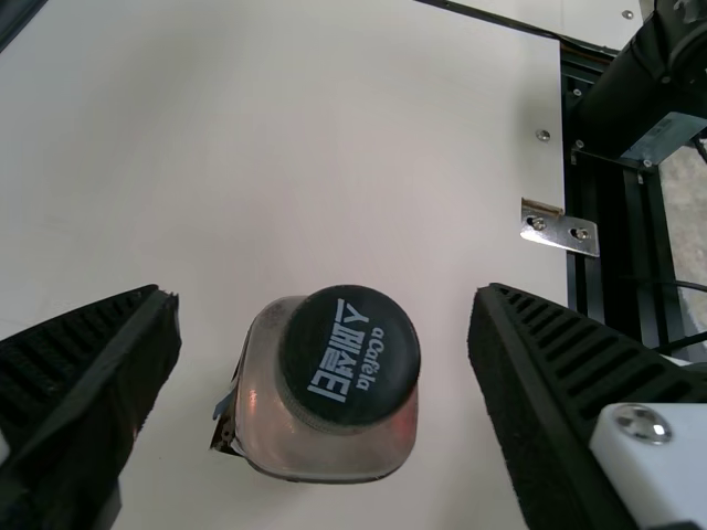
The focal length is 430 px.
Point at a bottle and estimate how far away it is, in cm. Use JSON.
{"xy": [325, 392], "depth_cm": 10.5}
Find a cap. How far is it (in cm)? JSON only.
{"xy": [349, 348], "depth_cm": 11.0}
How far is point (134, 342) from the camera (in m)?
0.09
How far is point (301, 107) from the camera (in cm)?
35.9
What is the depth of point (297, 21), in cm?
40.1
